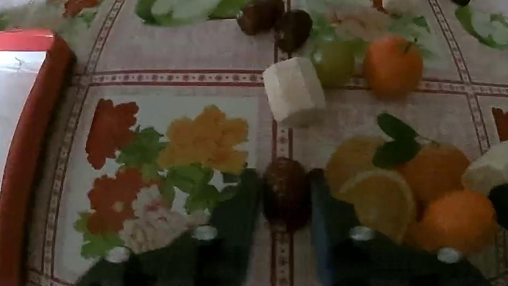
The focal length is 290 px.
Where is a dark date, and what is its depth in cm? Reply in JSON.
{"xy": [285, 193], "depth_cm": 11.0}
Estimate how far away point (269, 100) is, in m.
0.134
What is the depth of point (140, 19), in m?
0.173
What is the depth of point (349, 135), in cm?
14.1
